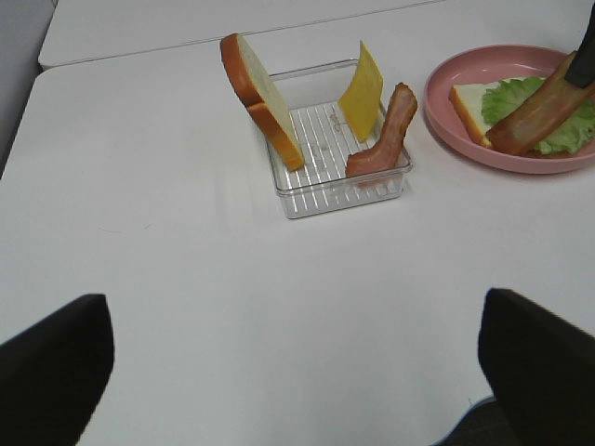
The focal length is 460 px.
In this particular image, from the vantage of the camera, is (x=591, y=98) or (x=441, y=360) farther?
(x=591, y=98)

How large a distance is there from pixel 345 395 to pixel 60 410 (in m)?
0.286

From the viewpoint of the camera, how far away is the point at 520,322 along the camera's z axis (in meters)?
0.103

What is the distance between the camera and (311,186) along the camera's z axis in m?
0.433

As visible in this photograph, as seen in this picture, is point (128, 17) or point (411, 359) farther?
point (128, 17)

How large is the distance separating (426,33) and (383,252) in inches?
15.16

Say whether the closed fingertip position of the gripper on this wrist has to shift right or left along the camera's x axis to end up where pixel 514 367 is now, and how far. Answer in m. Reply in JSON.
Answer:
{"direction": "right", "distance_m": 0.050}

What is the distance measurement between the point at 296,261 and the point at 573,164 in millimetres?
285

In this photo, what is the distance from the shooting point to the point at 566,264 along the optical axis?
0.406 meters

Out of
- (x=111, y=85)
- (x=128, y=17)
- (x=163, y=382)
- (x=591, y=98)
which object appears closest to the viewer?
(x=163, y=382)

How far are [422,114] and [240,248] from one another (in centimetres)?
27.5

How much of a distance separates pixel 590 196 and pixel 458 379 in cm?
23.9

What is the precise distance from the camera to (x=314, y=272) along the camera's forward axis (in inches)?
16.56

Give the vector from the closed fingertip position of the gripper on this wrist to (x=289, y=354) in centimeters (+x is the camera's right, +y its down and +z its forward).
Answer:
(-0.5, 9.2, 25.2)

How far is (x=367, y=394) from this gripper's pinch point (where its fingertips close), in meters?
0.259

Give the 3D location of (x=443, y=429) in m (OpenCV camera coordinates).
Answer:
(0.105, 0.162, 0.329)

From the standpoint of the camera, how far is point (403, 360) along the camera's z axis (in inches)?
14.27

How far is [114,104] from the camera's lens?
61.2cm

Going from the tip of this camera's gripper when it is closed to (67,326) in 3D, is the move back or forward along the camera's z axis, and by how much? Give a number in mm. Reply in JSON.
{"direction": "back", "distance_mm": 23}

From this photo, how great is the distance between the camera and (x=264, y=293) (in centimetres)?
41.1

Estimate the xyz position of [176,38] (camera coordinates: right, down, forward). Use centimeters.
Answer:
(-18.4, -25.2, 71.0)

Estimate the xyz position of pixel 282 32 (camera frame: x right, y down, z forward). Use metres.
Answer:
(-0.021, -0.256, 0.696)

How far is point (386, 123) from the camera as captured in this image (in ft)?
1.504

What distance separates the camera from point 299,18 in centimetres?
72.0

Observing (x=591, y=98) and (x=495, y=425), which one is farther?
(x=591, y=98)

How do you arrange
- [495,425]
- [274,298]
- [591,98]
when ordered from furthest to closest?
[591,98] → [274,298] → [495,425]

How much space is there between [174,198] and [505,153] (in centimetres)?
34.4
